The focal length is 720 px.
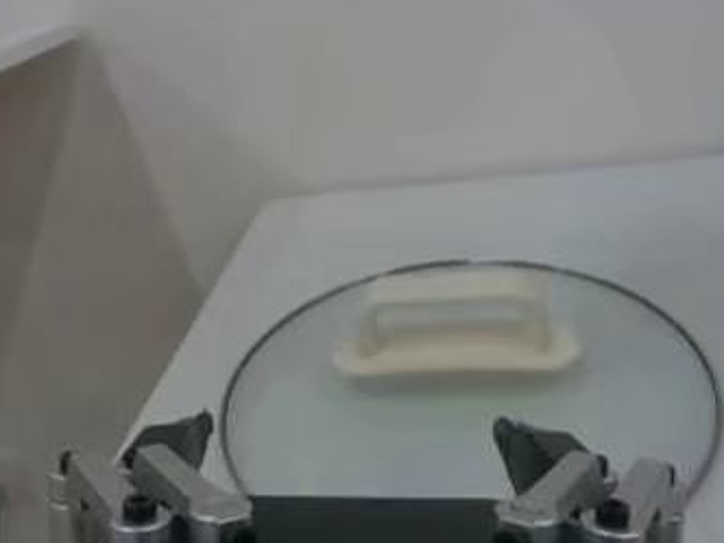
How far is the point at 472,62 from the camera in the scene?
26.19 inches

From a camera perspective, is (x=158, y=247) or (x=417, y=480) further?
(x=158, y=247)

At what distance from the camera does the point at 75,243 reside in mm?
835

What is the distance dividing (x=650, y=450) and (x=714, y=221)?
0.256 m

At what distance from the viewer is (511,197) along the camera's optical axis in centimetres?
64.8

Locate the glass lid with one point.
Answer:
[620,384]

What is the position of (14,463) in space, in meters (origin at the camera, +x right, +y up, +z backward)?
(-0.520, -0.286, -1.049)

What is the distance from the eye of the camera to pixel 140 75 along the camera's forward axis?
719mm

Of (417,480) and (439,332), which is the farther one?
(439,332)

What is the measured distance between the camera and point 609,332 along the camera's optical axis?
0.457 m

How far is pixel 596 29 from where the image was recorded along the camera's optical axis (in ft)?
2.090

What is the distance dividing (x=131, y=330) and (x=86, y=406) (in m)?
0.165

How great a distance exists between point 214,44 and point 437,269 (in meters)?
0.329

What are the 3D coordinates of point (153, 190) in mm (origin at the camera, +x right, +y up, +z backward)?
(-231, 89, -783)

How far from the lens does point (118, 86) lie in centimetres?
73.0

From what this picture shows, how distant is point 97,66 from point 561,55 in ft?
1.507

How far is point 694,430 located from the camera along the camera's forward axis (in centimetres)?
37.7

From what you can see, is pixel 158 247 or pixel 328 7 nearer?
pixel 328 7
